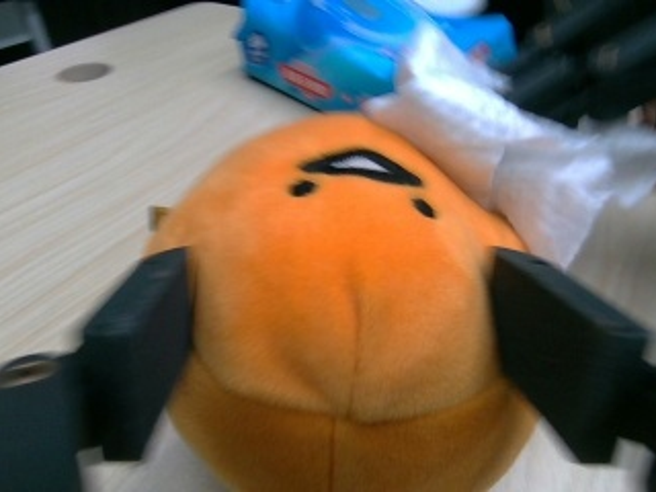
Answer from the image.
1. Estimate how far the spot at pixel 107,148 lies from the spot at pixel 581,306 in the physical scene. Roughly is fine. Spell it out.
thirty-two centimetres
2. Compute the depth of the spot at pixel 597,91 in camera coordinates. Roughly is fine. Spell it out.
thirteen centimetres
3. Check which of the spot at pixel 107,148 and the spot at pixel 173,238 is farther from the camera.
the spot at pixel 107,148
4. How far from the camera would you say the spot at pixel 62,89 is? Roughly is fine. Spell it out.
thirty-eight centimetres
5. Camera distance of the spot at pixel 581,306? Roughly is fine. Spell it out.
seven centimetres
